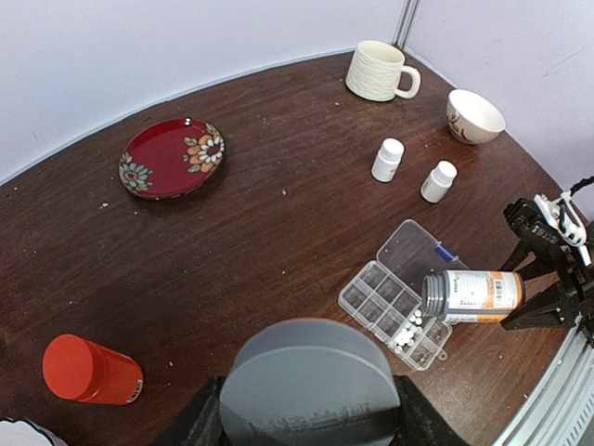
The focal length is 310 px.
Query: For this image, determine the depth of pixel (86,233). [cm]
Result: 34.6
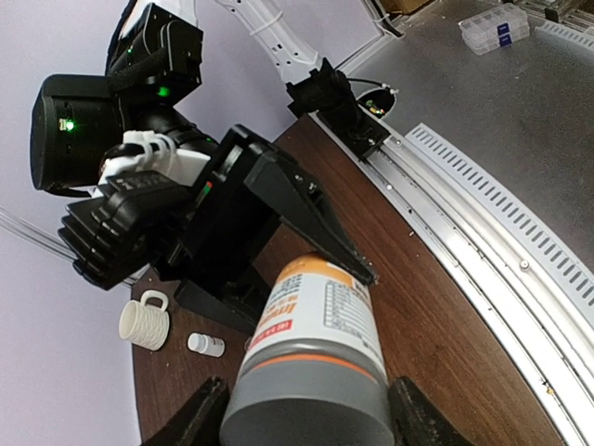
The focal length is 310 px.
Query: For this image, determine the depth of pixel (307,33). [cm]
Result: 60.9
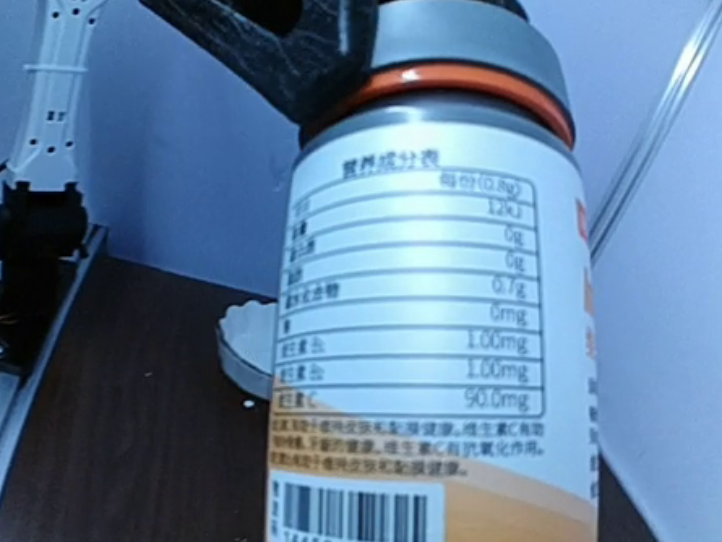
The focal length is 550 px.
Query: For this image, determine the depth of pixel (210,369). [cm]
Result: 56.6
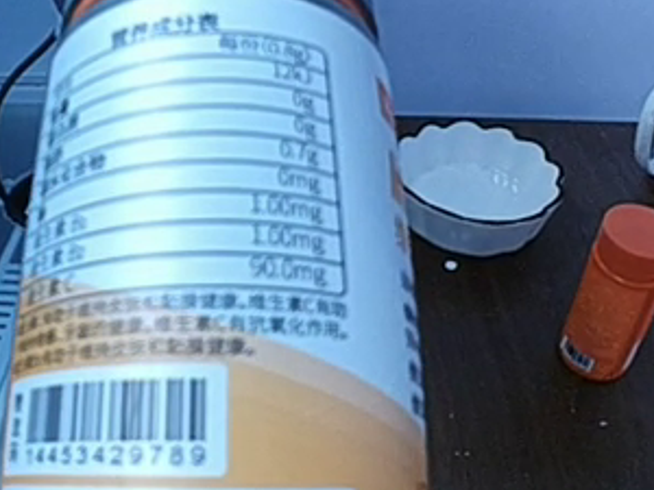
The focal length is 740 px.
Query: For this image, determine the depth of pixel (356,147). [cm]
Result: 8.5
